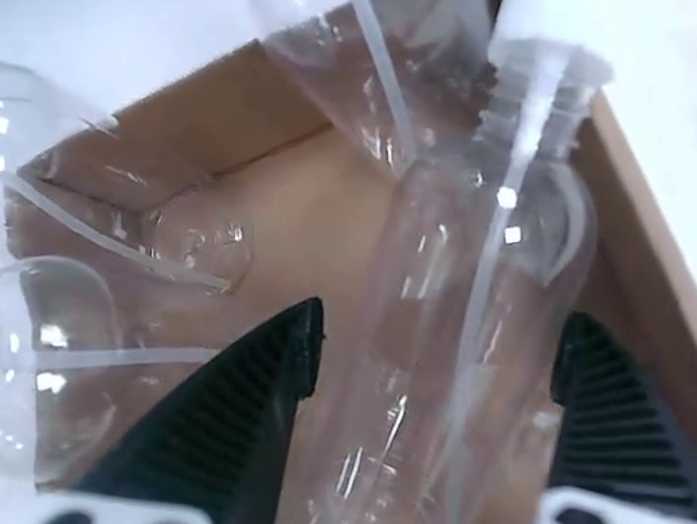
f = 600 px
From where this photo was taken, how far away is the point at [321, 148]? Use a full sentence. Along the camera's viewing axis, the point at [321, 148] is 219 millimeters out.
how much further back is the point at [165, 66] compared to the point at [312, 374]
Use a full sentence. Taking the point at [312, 374] as the reference, the point at [165, 66] is farther away by 114 millimeters.
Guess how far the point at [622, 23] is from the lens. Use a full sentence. Seen from the camera, the point at [622, 23] lies at a depth of 181 millimeters.
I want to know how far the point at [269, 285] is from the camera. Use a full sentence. From where the picture was taken, the point at [269, 285] is about 211 millimeters away.
